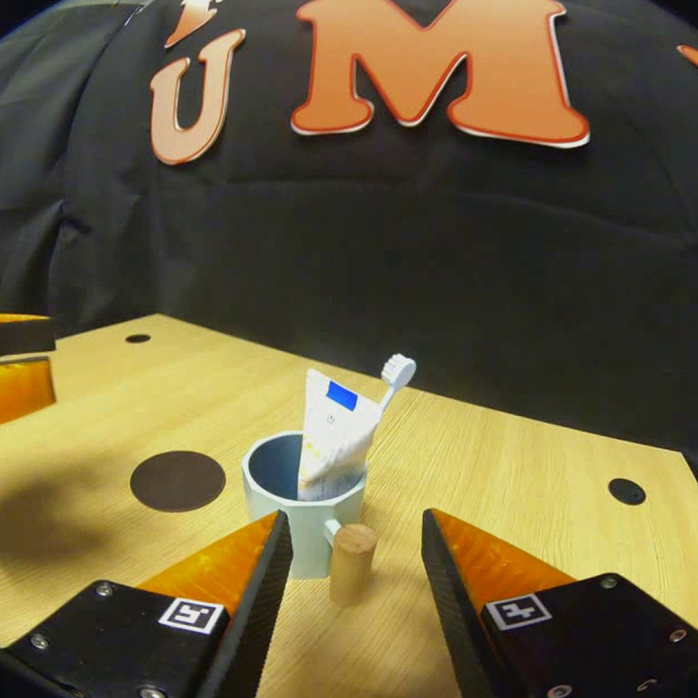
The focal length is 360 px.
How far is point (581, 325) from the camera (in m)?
0.364
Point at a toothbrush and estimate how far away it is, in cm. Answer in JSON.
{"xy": [399, 368], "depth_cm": 22.2}
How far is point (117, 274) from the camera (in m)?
0.667
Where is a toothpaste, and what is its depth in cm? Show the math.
Location: (340, 415)
Endpoints: (303, 435), (371, 440)
Size in the image = sqrt((371 - 303)**2 + (440 - 435)**2) = 68 px
True size ~ 3.4 cm
Depth = focal length * true size / size in the image = 360 * 3.4 / 68 = 18.0 cm
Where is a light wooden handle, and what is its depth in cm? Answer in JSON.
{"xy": [354, 542], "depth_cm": 16.1}
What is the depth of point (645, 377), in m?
0.340
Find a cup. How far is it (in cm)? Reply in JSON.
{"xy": [270, 463], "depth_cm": 23.6}
